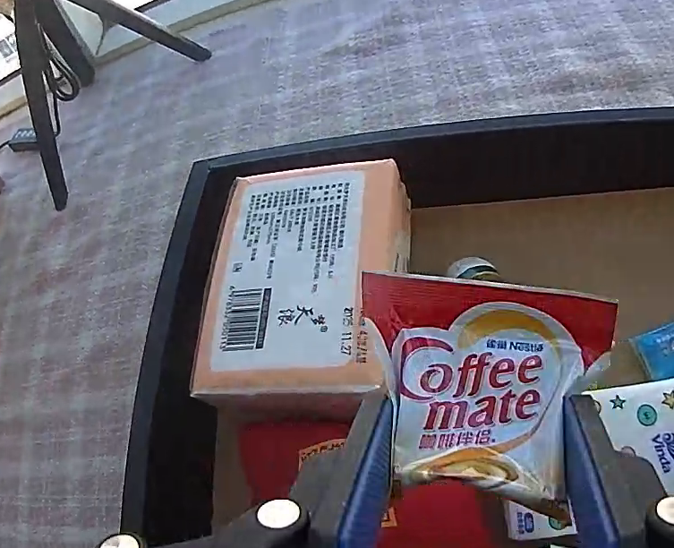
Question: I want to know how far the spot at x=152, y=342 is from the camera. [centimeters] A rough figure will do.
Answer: Approx. 24 cm

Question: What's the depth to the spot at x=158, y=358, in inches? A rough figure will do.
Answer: Approx. 9 in

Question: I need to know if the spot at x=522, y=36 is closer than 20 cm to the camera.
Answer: No

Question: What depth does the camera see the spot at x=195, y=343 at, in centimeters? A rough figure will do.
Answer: Approx. 26 cm

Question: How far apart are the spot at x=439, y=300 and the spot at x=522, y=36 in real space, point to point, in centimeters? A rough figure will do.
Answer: Approx. 29 cm

